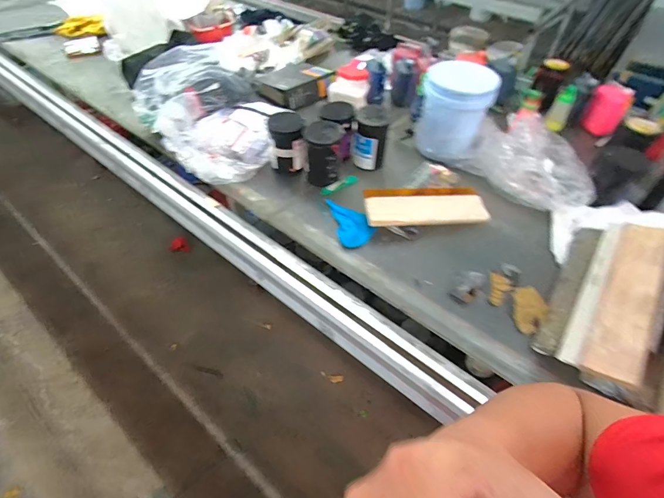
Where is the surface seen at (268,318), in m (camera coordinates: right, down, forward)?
(-0.281, 0.310, 1.575)

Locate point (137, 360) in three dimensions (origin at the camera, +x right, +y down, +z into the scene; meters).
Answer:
(-0.796, 0.455, 1.447)

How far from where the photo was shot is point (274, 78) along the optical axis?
127.7 cm

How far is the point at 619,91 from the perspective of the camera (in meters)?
1.032

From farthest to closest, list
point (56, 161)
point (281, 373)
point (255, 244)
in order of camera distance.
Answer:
1. point (56, 161)
2. point (281, 373)
3. point (255, 244)

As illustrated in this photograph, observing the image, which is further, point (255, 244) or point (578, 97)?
point (578, 97)

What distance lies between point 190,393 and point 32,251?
1118 millimetres

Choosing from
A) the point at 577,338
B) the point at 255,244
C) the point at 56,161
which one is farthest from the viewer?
the point at 56,161

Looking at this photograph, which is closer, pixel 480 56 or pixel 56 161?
pixel 480 56

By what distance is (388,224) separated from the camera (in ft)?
2.901

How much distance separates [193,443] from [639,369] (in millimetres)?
1312

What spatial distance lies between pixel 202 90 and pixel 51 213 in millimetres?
1377

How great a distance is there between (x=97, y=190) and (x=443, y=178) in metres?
1.860

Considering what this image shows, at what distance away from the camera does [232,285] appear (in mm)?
1634

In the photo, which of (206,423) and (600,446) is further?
(206,423)

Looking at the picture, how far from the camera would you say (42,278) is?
1.632 metres

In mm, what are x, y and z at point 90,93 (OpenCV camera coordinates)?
(-895, -576, 1308)

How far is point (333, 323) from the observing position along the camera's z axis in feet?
2.502

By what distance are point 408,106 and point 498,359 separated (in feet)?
3.058

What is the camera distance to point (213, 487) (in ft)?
3.914

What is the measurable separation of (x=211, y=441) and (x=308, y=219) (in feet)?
3.012

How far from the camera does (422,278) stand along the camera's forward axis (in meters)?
0.840

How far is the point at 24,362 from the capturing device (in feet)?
4.632
